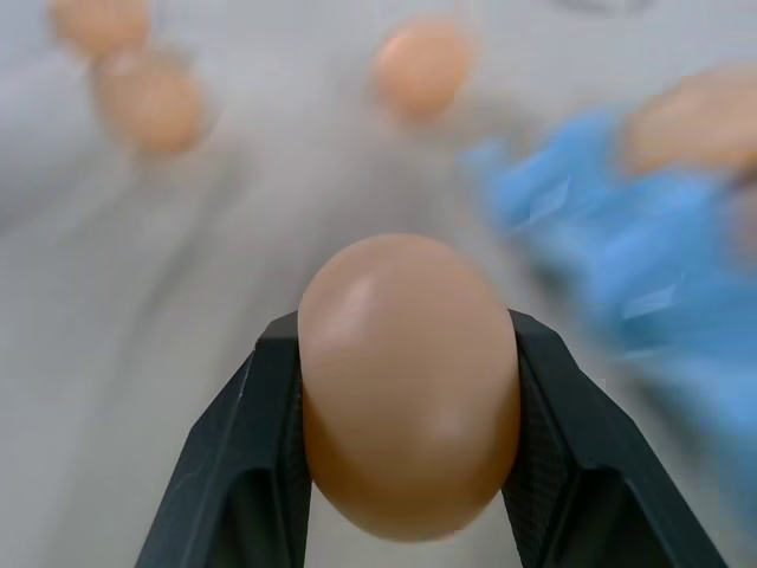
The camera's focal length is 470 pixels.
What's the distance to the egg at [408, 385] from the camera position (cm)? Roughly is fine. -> about 6 cm
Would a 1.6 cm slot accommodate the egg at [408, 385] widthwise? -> no
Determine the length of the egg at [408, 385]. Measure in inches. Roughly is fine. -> about 2 in
